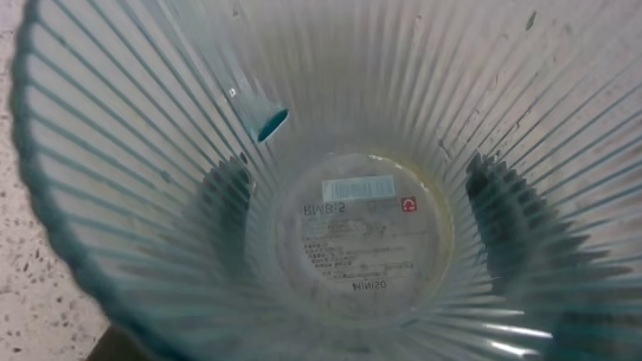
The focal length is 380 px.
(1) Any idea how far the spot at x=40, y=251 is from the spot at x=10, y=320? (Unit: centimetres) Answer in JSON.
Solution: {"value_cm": 3.1}
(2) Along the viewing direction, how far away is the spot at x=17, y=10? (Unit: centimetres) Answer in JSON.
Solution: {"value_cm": 22.0}
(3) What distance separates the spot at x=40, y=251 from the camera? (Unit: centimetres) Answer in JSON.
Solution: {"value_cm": 17.6}
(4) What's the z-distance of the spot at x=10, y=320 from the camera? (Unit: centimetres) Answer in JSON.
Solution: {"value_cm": 16.9}
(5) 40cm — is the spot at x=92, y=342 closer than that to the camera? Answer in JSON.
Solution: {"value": true}
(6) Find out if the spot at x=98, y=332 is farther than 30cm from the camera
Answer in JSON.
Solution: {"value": false}
